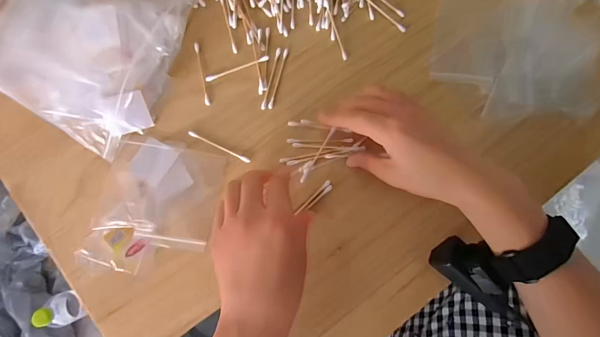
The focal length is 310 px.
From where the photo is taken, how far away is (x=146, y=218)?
30.7cm

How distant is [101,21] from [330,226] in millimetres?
299

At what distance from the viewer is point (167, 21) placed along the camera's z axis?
0.989ft

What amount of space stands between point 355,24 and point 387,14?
0.132ft

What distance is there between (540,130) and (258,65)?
329mm

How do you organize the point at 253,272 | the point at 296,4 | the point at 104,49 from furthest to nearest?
the point at 296,4
the point at 104,49
the point at 253,272

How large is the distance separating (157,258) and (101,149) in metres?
0.126

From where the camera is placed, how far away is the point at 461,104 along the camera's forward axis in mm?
350

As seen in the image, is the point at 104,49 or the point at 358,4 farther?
the point at 358,4

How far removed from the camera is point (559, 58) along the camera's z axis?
356 mm

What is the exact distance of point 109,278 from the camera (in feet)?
1.018

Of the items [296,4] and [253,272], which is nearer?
[253,272]

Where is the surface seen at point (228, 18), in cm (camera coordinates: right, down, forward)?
(-7.9, -16.7, 33.8)

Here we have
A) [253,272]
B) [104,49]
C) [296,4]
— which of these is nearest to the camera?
[253,272]

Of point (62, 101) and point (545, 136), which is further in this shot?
point (545, 136)

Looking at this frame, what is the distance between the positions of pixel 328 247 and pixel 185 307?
0.509 ft

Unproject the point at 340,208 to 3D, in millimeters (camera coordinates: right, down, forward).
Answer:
(43, 42, 329)

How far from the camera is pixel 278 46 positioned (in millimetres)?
339

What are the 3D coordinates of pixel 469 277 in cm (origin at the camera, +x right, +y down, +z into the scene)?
(14.5, 9.3, 26.5)

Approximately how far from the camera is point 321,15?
0.344m

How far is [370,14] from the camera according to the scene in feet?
1.139

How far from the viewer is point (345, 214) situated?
0.330m

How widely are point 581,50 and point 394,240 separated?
31.8cm
